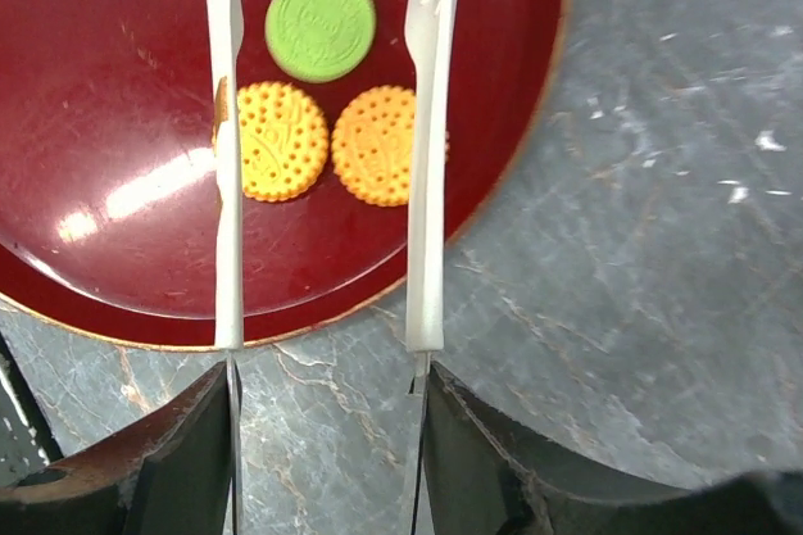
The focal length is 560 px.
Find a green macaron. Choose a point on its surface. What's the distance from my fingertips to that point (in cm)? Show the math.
Where the fingertips would meet: pixel (328, 372), depth ≈ 15.0 cm
Green macaron: pixel (320, 31), depth ≈ 22.8 cm
Forward = object depth - fingertip depth = 22.8 - 15.0 = 7.8 cm
Right of the fingertips ≈ -0.4 cm
Down from the fingertips ≈ -13.2 cm
Distance = √(forward² + right² + down²) = √(7.8² + (-0.4)² + (-13.2)²) = 15.3 cm
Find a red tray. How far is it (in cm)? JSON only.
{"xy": [30, 135], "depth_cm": 24.4}
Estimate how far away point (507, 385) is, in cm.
25.5
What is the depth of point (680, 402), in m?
0.25
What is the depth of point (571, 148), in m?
0.24
